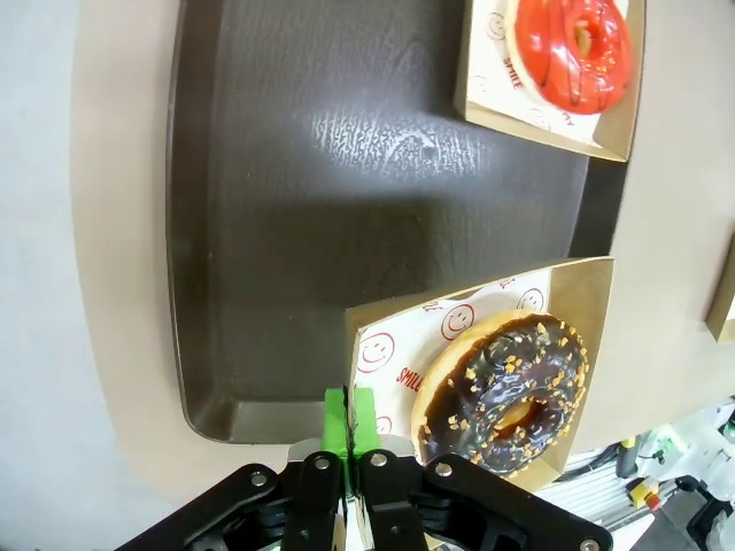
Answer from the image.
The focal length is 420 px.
How far from the camera would you say the surface at (507, 514) is?
A) 7.5 cm
B) 5.0 cm
Answer: A)
What's the camera's distance to the surface at (693, 348)?
A) 77.6 cm
B) 41.1 cm
C) 21.8 cm
D) 146.6 cm
Answer: B)
What's the distance from my viewpoint to the surface at (424, 331)?
A) 23.8 cm
B) 16.0 cm
Answer: B)
How far away does the paper-lined cardboard box located at (396, 333) sit from the point where this was shot?
A) 8.4 cm
B) 4.5 cm
C) 15.6 cm
Answer: C)
I want to know how far the surface at (659, 74) is from the camera.
A) 25.7 cm
B) 52.2 cm
Answer: A)
